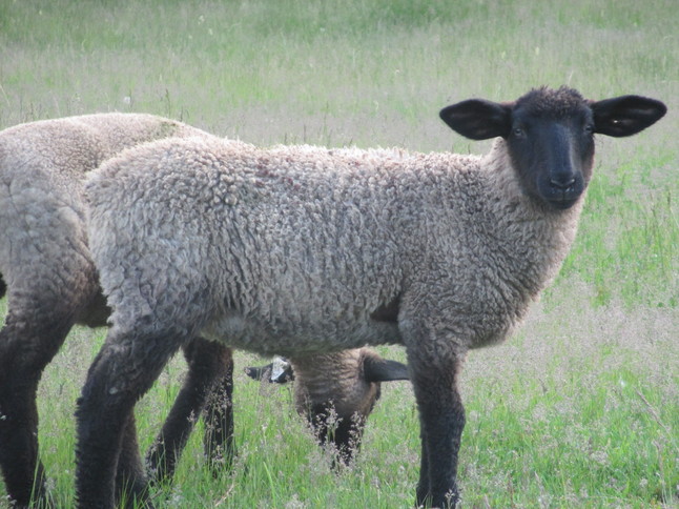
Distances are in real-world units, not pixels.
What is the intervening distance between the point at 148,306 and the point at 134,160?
991mm

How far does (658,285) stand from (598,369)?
2.84m

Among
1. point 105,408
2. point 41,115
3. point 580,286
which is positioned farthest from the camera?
point 41,115

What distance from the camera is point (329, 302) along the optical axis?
31.9 feet

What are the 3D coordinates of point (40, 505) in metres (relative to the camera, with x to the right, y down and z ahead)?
(-1.51, 1.27, 9.74)

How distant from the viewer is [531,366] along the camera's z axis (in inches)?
521

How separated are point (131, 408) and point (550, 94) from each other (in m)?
2.96

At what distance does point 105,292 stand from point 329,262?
47.6 inches

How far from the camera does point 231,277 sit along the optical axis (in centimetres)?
938

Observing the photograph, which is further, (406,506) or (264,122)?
(264,122)

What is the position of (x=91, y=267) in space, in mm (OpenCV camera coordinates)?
(-1309, 69, 10195)

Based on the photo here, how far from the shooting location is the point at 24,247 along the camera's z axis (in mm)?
10094

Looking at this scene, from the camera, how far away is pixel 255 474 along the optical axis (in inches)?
411

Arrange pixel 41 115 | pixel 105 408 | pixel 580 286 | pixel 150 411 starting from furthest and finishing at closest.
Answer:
pixel 41 115, pixel 580 286, pixel 150 411, pixel 105 408

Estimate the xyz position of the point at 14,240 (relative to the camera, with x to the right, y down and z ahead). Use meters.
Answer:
(-1.71, -0.07, 10.15)

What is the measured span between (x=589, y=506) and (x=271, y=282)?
1.90 meters

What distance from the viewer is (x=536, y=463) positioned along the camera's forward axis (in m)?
10.9

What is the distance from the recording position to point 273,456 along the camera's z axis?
36.1ft

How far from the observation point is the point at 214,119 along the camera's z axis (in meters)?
25.2

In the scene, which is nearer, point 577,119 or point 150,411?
point 577,119

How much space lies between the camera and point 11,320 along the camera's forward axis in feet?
32.7

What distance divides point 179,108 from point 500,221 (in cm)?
1642

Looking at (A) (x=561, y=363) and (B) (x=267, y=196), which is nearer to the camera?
(B) (x=267, y=196)
